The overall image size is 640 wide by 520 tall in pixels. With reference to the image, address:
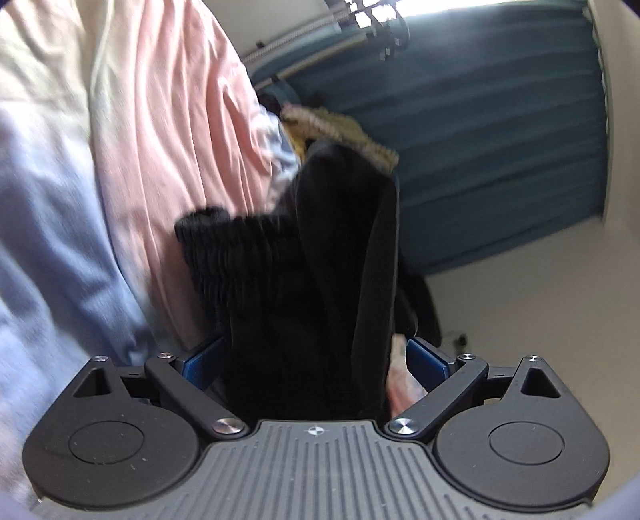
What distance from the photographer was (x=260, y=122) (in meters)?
0.323

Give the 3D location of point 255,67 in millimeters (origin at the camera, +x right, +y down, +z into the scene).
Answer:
(-236, -825, 1015)

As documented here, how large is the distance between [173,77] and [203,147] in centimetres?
8.1

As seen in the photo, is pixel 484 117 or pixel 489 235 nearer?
pixel 484 117

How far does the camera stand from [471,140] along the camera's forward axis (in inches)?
52.85

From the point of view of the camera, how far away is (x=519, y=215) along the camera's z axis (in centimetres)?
161.0

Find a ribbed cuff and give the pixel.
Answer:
(224, 240)

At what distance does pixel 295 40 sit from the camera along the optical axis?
945mm

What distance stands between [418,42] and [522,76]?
1.990 feet

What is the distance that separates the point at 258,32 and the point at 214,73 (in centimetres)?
117.0

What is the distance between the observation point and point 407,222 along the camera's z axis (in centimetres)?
173.8

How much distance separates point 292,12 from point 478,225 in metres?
1.621

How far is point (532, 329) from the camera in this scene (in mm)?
1393

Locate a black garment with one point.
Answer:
[320,256]

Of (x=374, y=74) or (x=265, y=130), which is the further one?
(x=374, y=74)

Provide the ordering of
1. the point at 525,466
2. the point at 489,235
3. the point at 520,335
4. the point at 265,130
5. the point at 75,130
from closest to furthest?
the point at 525,466 → the point at 75,130 → the point at 265,130 → the point at 520,335 → the point at 489,235

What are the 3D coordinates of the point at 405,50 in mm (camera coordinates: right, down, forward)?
(429, -1009, 1068)

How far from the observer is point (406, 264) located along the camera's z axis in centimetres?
196.6

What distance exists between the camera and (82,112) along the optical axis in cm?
12.2
